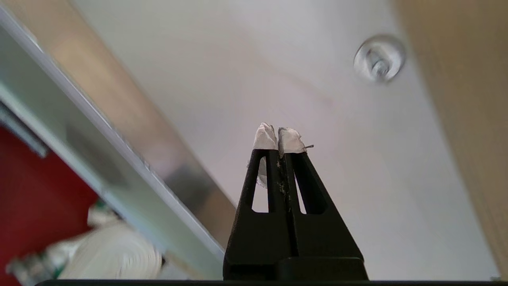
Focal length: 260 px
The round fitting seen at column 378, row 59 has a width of 2.2 inches.
